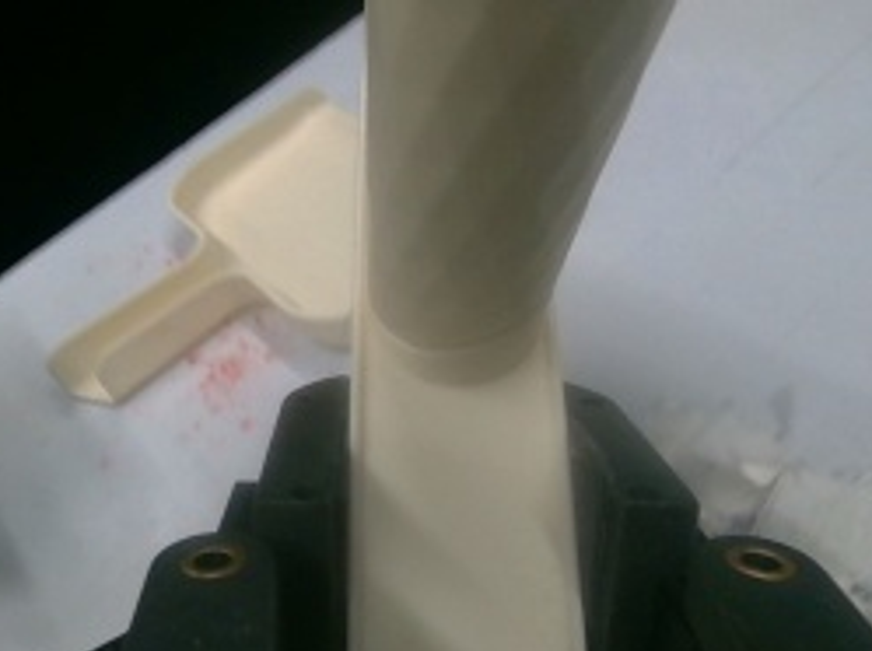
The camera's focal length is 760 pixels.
Suppose two copies of the cream plastic dustpan slid sideways at the same speed in opposite directions. Which way, left or right, is the one that exits the photo last going?
right

For the quickest grab of the handle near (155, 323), should the gripper parked at the left or right edge of the picture be used?
left

Would the cream plastic dustpan be cut away before the middle if you cropped the photo bit by bit from its right side?
no

